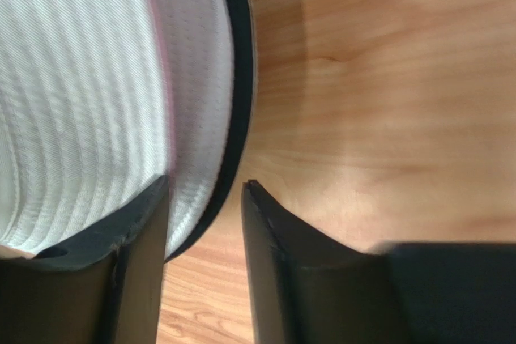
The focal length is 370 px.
**Question:** Determine whether the gripper is lined up with the beige brim near (62, 94) to a tolerance of 50 mm. Yes or no?
**Answer:** No.

**Question:** With 30 mm more along my pointing direction, would I still be short of the beige brim near (62, 94)? Yes or no?
**Answer:** No.

